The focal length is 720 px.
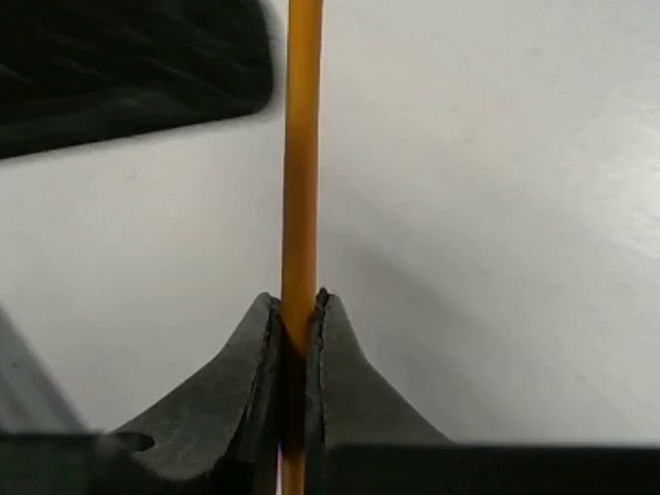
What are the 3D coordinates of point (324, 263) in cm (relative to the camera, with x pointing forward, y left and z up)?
(35.8, 0.3, -0.8)

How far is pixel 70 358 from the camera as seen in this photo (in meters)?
0.45

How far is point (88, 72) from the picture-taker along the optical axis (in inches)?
3.06

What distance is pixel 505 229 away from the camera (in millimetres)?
311

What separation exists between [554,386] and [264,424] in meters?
0.23

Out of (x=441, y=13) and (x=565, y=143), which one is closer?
(x=565, y=143)

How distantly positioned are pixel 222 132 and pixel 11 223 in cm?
19.7

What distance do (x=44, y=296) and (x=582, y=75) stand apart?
1.177 feet

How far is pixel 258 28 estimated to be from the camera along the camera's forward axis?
0.08 meters

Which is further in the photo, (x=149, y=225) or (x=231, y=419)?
(x=149, y=225)

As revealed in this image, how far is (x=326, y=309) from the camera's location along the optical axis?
0.438 feet

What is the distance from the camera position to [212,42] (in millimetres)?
80

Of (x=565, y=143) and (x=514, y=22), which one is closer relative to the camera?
(x=565, y=143)

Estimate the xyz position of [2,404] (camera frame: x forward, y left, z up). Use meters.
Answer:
(0.474, 0.217, -0.104)

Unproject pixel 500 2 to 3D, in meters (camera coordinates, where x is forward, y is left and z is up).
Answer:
(0.334, -0.080, 0.116)

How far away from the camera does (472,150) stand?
1.073 ft

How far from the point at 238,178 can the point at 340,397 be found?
12.57 inches

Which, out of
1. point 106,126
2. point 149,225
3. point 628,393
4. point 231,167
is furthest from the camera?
point 149,225

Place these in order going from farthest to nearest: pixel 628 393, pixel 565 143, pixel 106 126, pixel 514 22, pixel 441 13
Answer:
pixel 441 13, pixel 514 22, pixel 565 143, pixel 628 393, pixel 106 126

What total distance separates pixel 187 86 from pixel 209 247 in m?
0.33

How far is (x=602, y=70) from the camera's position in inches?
11.88

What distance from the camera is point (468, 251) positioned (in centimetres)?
31.9
